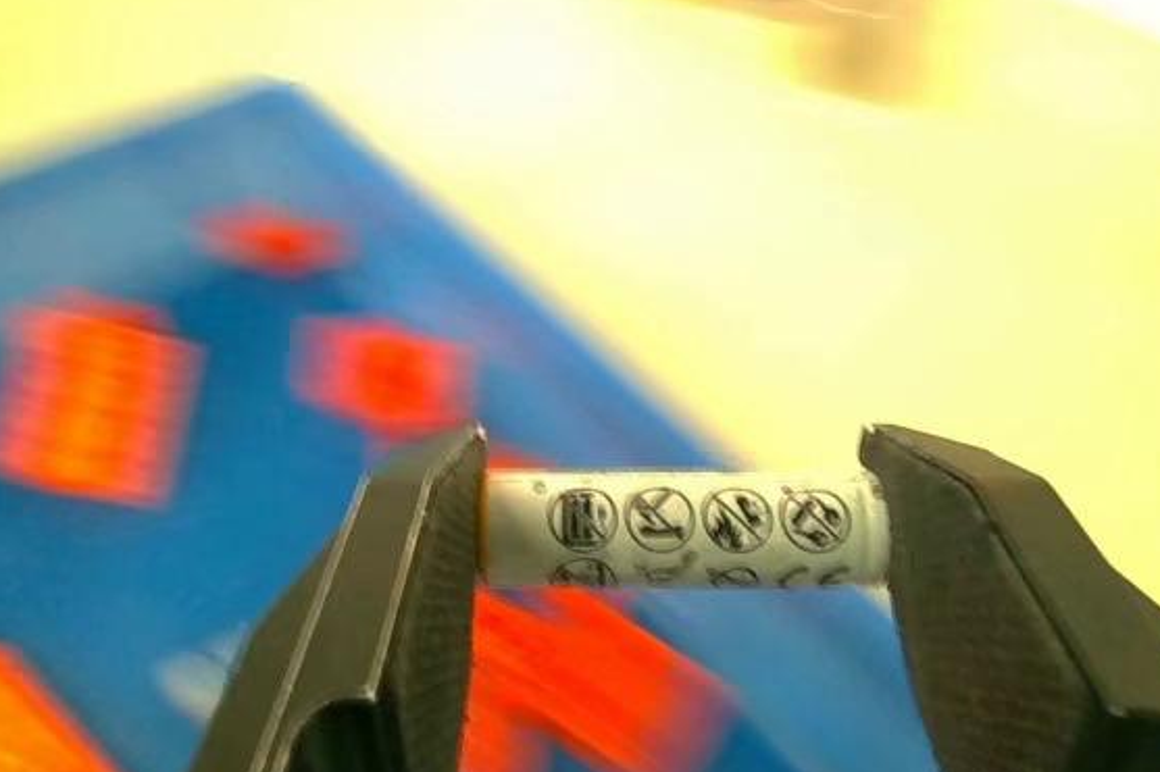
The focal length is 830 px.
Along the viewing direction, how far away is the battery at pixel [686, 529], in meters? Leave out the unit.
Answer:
0.093
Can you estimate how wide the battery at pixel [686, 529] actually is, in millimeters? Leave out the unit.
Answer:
13
